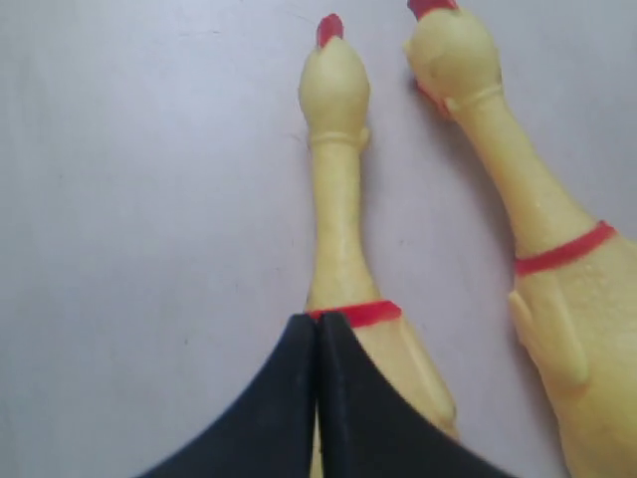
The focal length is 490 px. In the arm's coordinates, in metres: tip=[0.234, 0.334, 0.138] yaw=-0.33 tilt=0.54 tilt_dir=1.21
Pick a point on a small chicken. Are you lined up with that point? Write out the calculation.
Small chicken: pixel (573, 296)
Where the gripper would land: (303, 327)
Error right in the picture ≈ 0.124 m
Error up in the picture ≈ 0.018 m
Picture right, in the arm's axes = (cos(yaw), sin(yaw)) = (cos(-0.33), sin(-0.33)) = (0.946, -0.324)
Picture up, in the arm's axes = (-sin(yaw), cos(yaw)) = (0.324, 0.946)
Move = error right × picture right + error up × picture up = 0.124 × (0.946, -0.324) + 0.018 × (0.324, 0.946) = (0.123, -0.023) m
Target = tip + move = (0.234, 0.334) + (0.123, -0.023) = (0.357, 0.311) m
Distance to move = √(0.123² + (-0.023)²) = 0.125 m
Lined up (within 0.02 m)? 0.125 ≥ 0.02, so no
